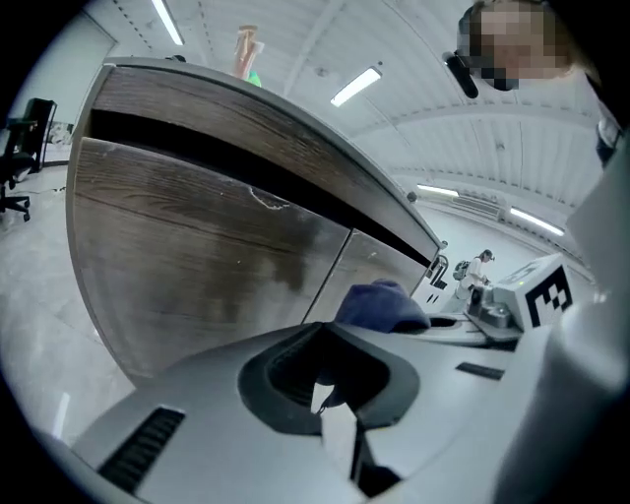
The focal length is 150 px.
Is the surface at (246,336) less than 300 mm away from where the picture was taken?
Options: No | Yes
Yes
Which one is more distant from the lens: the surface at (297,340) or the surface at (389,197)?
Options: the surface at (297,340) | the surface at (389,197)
the surface at (389,197)
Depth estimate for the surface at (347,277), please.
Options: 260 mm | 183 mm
260 mm
